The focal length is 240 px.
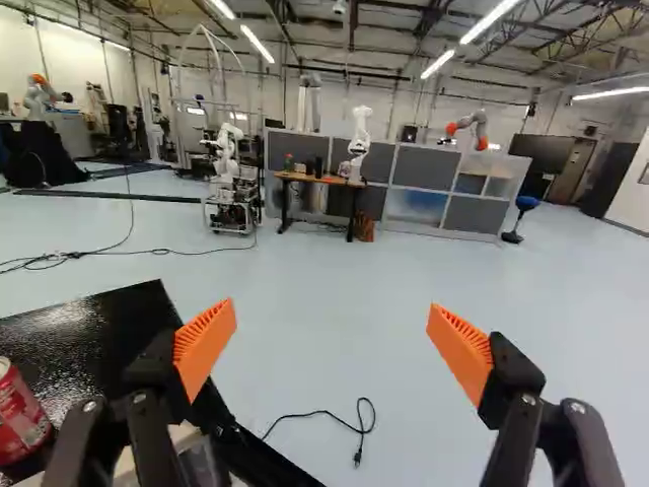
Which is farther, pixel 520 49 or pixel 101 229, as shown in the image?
pixel 520 49

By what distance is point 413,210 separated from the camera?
11.434ft

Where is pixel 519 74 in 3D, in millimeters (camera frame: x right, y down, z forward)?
(5193, -5077, 6583)

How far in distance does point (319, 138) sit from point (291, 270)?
183.2 centimetres

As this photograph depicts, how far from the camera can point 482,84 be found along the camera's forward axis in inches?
266.29

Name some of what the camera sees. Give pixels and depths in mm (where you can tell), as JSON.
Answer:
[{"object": "cable", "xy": [363, 428]}, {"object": "orange-topped table", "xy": [325, 180], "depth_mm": 2895}]

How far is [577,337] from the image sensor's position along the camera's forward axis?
69.37 inches

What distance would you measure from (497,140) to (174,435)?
9.491 meters

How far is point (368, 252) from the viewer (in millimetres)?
2888

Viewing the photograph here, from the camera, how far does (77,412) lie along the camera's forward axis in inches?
3.65

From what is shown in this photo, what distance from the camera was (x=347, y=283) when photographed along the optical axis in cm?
218.9

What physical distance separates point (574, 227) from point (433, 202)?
363.9 centimetres

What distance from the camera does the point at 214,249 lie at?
251.1cm

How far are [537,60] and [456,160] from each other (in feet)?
21.010

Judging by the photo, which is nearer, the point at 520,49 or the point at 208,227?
the point at 208,227

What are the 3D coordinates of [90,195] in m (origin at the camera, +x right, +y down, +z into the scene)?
(-3.690, -0.921, 3.591)

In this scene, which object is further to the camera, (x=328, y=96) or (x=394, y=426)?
(x=328, y=96)

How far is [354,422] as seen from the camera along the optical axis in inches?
43.89
